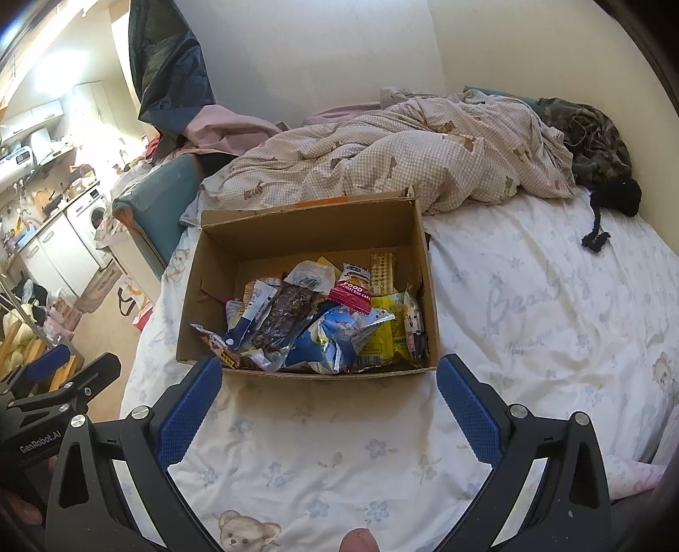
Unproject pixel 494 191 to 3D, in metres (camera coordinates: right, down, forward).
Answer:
(0.349, -0.192, 0.449)

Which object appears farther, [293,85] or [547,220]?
[293,85]

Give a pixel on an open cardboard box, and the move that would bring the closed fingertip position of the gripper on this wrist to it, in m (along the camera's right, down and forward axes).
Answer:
[221,251], offset (-0.161, -0.083, 0.234)

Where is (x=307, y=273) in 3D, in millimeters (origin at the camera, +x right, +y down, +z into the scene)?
(-28, -12, 341)

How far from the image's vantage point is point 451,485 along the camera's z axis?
6.76 inches

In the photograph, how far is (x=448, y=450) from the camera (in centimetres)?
19.8

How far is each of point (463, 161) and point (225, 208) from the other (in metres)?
0.64

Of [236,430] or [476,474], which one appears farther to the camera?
[236,430]

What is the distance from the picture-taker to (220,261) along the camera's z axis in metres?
0.36

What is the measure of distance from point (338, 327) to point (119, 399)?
1.29m

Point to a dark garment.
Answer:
(594,140)

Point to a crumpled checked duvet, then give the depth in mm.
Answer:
(403, 166), 460 mm

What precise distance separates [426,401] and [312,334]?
14.7cm

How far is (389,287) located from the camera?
0.30m

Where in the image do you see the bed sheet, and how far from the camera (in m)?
[531,319], 0.268 m

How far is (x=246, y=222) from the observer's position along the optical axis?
0.32 m

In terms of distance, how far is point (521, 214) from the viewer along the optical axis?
433 millimetres

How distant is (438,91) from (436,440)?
1933mm

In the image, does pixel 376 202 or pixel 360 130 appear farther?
pixel 360 130

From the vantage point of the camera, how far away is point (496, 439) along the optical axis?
56mm

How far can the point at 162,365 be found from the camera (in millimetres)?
355
